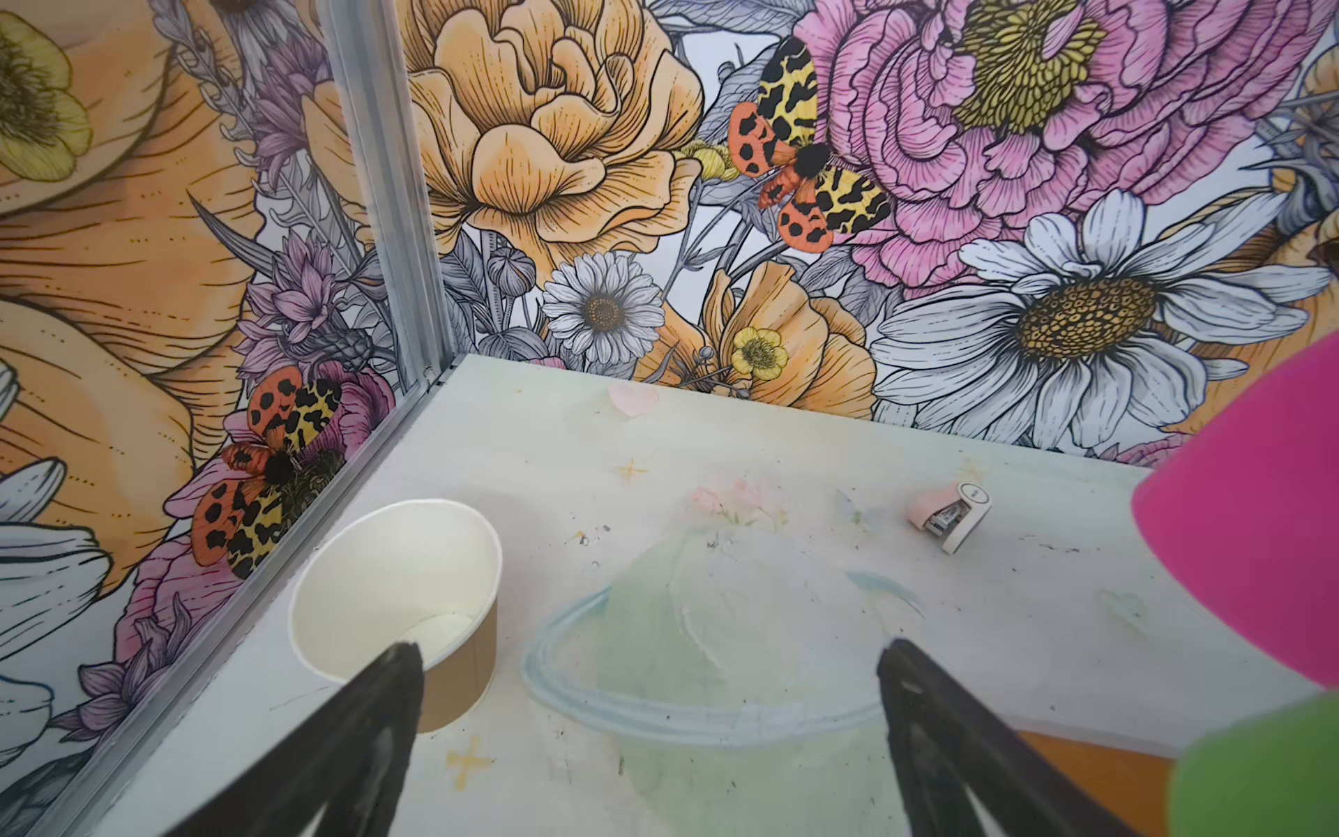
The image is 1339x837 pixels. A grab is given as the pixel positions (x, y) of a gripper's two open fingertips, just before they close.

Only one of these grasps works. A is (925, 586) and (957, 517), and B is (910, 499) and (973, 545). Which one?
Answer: B

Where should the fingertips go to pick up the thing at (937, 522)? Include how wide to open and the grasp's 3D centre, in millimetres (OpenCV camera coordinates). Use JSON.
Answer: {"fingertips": [[909, 494], [981, 545]], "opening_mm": 61, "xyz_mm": [242, 90, 391]}

